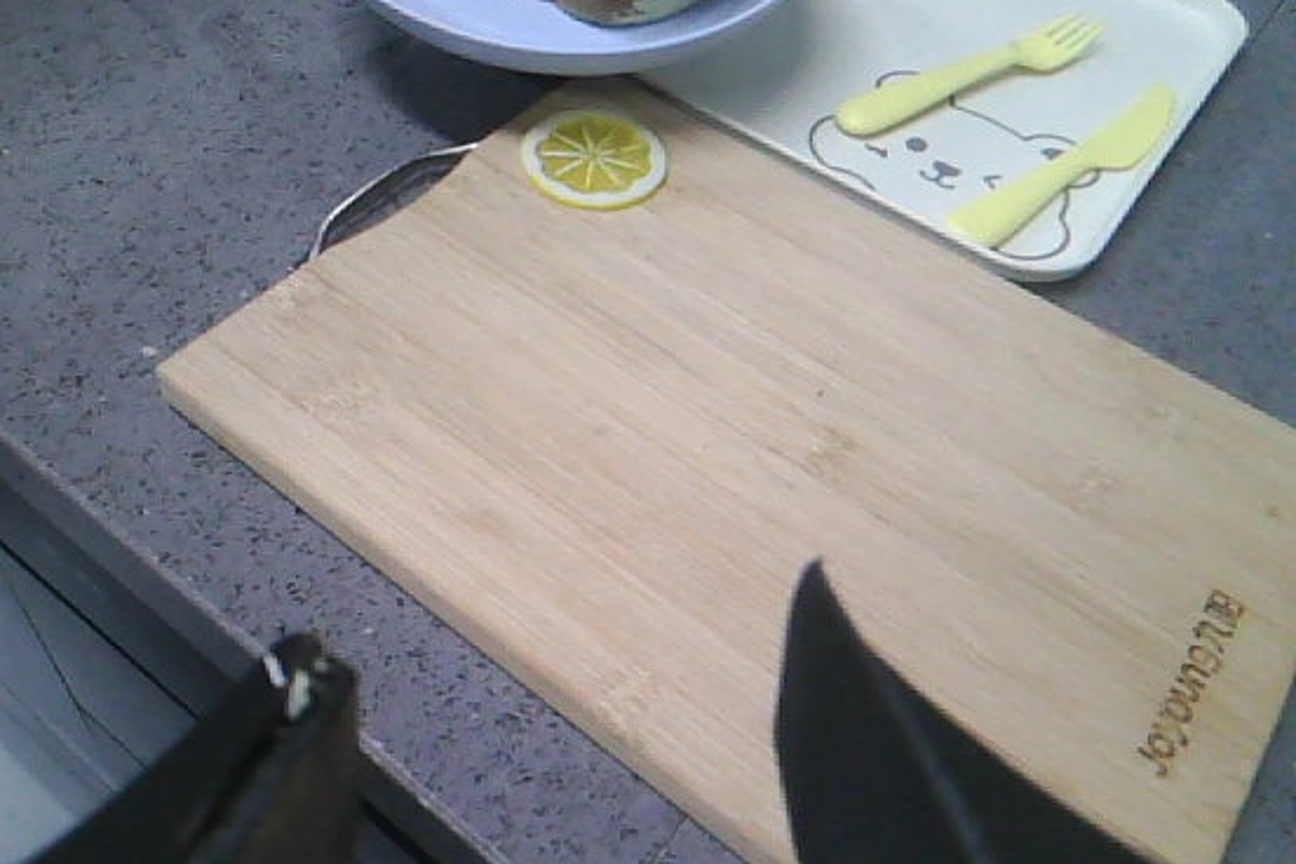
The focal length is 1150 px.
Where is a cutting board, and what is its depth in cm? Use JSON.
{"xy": [780, 468], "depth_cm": 37.0}
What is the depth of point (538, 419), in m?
0.376
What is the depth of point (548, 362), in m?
0.392
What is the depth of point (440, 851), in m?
0.323
